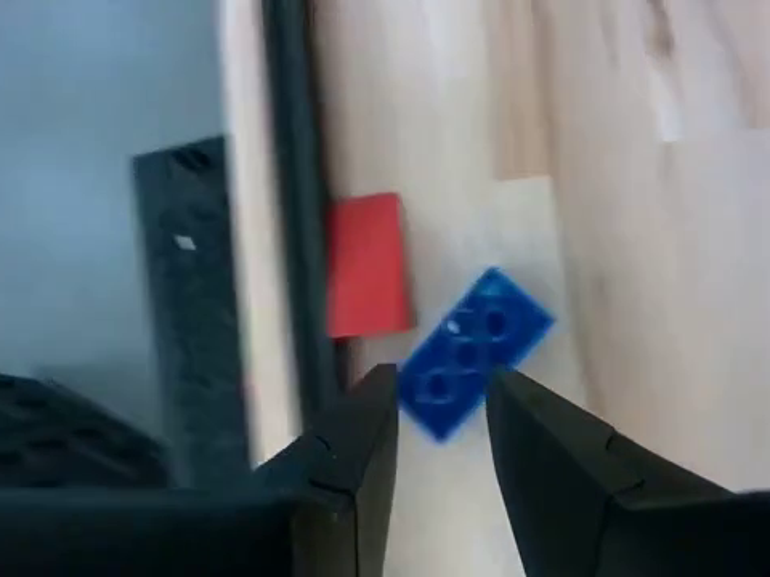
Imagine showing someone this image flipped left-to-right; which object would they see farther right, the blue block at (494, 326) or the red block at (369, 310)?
the red block

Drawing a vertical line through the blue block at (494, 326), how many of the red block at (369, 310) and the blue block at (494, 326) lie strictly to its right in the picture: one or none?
none

